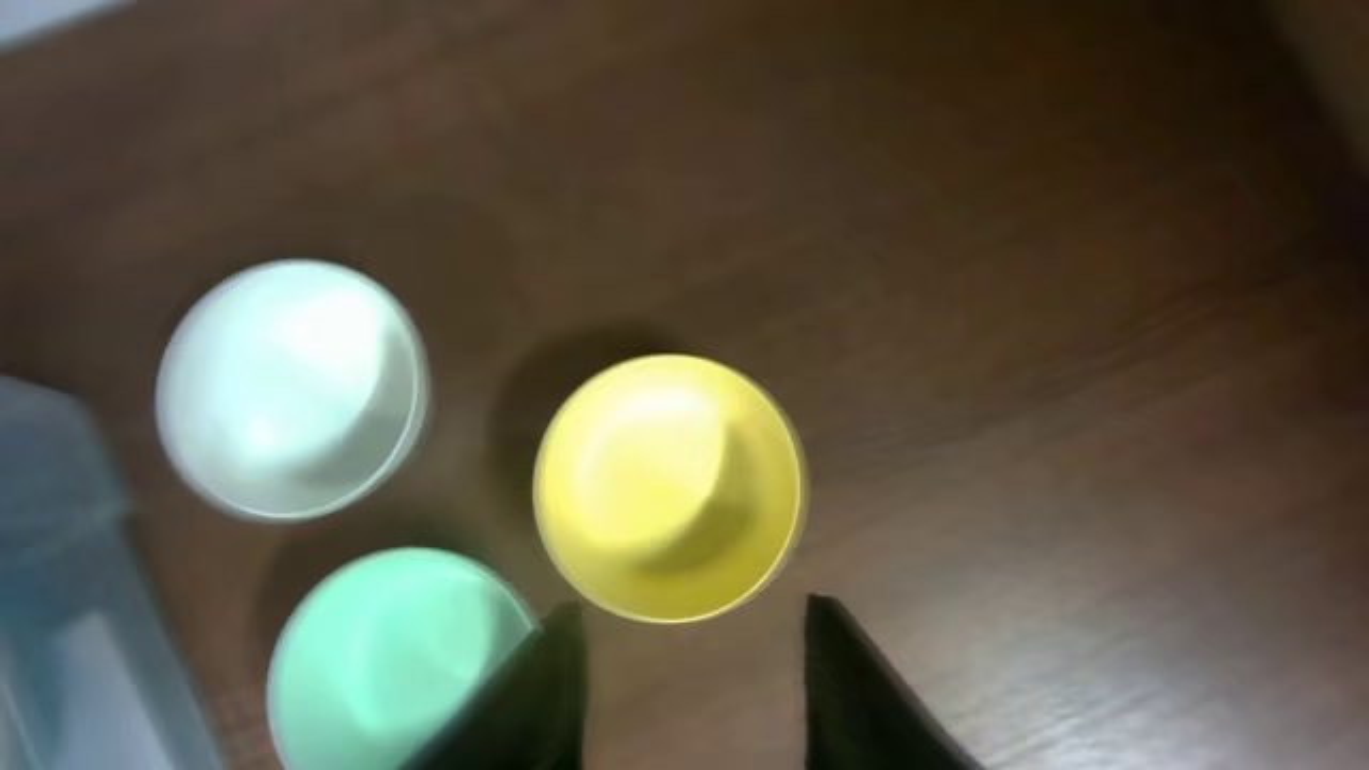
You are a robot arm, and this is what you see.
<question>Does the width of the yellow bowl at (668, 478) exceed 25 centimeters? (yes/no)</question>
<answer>No.</answer>
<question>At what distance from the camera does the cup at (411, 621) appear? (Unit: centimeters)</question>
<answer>About 34.4 centimeters.</answer>
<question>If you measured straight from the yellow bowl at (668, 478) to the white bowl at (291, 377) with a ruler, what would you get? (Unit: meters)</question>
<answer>About 0.202 meters.</answer>
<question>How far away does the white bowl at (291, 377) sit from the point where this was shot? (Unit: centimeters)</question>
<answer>About 35.8 centimeters.</answer>
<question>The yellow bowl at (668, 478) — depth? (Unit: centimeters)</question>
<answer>About 35.9 centimeters.</answer>
